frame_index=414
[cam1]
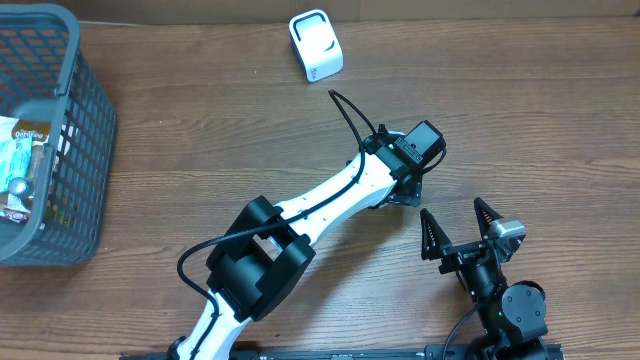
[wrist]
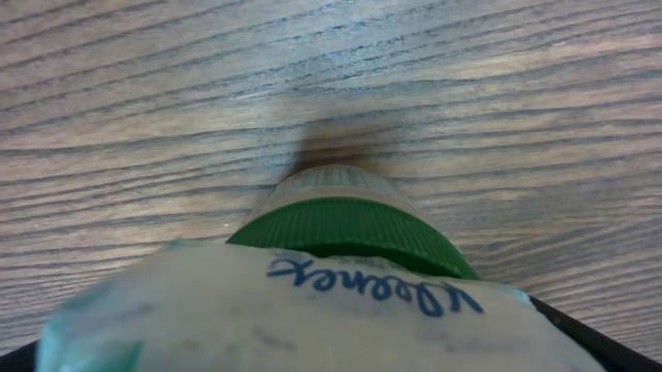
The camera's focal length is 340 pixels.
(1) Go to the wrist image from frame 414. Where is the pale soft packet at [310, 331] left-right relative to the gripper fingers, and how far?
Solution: left by 0.2 cm
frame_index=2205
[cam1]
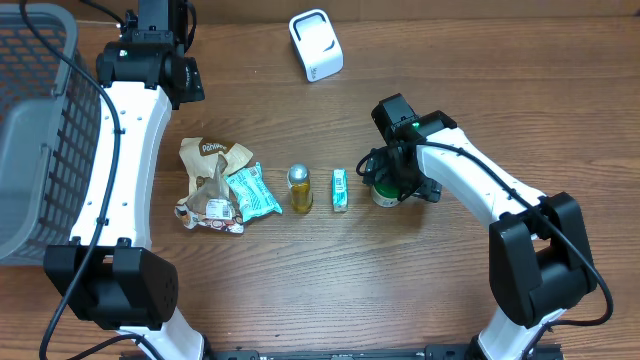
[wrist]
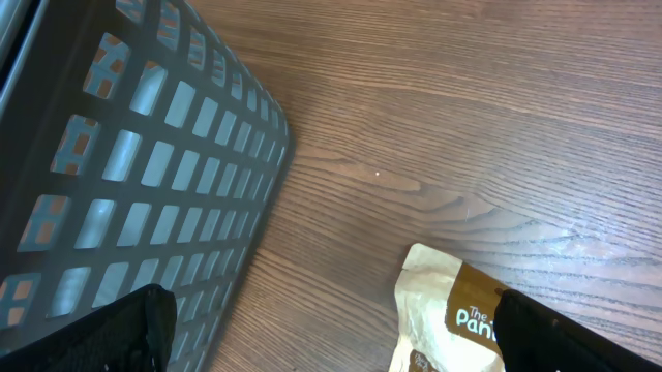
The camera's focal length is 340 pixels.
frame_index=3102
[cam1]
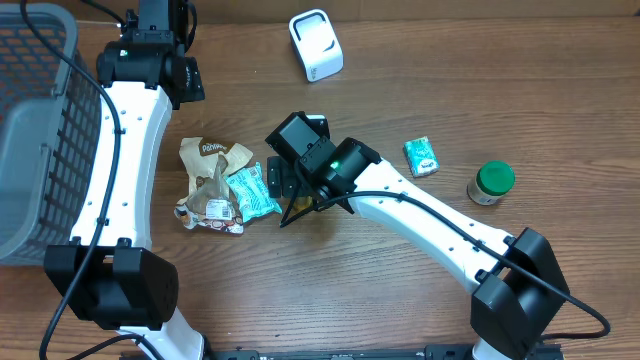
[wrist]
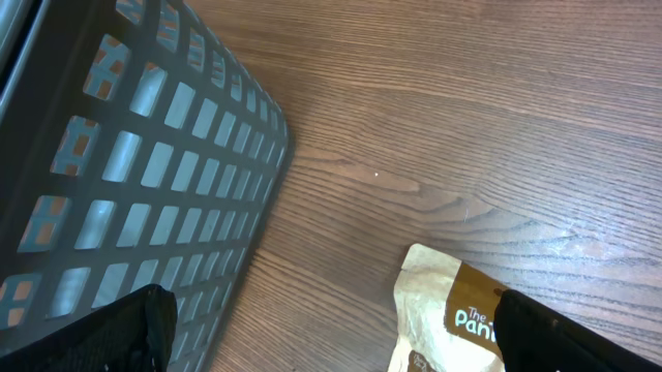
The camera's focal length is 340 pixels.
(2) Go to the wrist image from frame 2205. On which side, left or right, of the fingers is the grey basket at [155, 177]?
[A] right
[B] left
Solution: B
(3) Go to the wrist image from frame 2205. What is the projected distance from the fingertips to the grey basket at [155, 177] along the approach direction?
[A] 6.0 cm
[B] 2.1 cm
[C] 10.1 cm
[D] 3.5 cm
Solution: C
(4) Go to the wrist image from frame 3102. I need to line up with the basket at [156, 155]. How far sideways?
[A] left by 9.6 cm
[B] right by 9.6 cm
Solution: A
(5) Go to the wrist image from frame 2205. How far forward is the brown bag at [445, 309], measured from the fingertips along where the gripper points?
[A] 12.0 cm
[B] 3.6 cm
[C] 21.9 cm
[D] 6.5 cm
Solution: A
